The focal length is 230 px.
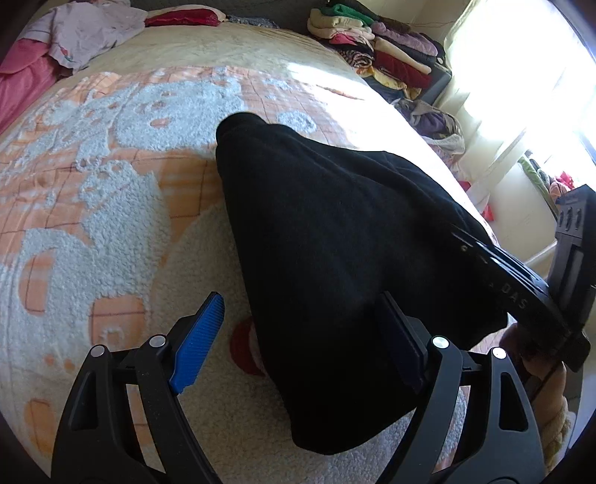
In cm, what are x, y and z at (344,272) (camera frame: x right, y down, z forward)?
(2.5, 1.8, 11.7)

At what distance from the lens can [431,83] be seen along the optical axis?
1.192 meters

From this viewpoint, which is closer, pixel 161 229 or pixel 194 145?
pixel 161 229

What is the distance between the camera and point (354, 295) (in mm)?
111

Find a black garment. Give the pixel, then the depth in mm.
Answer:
(335, 231), 131 mm

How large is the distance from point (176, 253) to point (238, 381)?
0.098 meters

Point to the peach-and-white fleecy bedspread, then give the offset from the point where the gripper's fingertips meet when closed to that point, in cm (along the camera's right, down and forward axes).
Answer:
(112, 194), offset (-16.3, -7.3, 2.1)

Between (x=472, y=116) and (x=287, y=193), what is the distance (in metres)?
1.734

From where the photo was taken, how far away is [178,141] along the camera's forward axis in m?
0.211

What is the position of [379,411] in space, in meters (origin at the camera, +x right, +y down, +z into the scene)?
(0.041, 0.088, 0.085)

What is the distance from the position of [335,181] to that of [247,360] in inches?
5.27

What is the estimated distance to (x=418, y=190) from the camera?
0.541ft

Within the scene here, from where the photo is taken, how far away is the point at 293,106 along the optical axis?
1.126 feet

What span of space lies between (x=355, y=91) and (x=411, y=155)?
0.935ft

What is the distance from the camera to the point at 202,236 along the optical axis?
164 mm

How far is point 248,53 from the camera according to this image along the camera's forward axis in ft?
1.616

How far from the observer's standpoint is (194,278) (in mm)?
145

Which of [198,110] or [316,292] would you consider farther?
[198,110]

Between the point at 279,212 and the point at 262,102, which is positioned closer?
the point at 279,212
